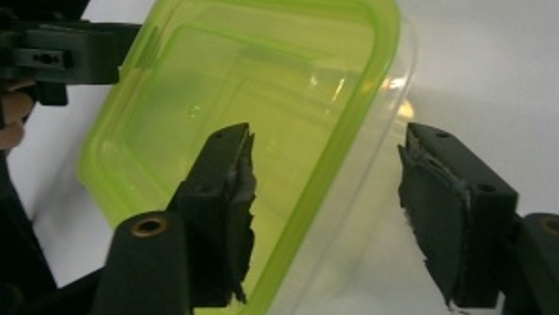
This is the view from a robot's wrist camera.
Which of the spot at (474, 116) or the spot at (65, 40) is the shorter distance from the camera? The spot at (474, 116)
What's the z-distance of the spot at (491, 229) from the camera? 7.0 cm
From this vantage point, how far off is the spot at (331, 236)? 15.4 cm
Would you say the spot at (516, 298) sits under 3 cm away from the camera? No
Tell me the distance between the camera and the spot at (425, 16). 15.2 cm
